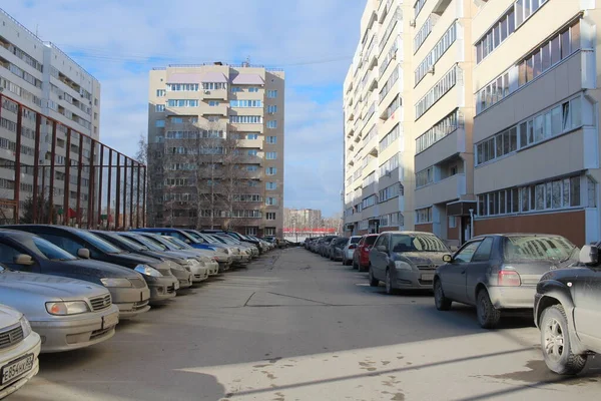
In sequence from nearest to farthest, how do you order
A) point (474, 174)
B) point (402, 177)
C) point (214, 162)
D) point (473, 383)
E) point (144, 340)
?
point (473, 383) → point (144, 340) → point (474, 174) → point (402, 177) → point (214, 162)

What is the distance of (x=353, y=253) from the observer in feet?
86.3

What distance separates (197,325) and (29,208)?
1685cm

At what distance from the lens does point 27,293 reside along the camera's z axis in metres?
5.65

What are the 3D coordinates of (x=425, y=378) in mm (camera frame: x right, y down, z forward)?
(1338, 1908, 5785)

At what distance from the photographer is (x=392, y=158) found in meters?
51.8

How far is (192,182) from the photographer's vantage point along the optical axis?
6619cm

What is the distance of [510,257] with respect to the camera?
841 centimetres

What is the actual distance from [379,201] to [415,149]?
15223 mm

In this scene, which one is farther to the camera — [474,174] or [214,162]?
[214,162]

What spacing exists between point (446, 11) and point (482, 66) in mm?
7064

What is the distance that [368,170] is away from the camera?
6994 centimetres

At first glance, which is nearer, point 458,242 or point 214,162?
point 458,242

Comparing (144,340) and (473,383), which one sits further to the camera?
(144,340)

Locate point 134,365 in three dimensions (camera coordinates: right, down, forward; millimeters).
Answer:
(-1930, 1919, 6277)

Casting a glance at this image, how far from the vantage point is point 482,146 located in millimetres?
28109

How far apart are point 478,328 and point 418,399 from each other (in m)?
4.15

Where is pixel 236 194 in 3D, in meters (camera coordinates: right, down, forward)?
(-7.99, -0.69, 67.69)

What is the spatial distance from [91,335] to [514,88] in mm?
22147

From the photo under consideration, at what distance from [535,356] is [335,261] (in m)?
27.2

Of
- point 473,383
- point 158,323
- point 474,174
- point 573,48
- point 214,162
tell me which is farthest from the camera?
point 214,162

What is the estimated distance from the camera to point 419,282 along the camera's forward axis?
12602 mm

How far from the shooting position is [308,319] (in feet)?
31.3
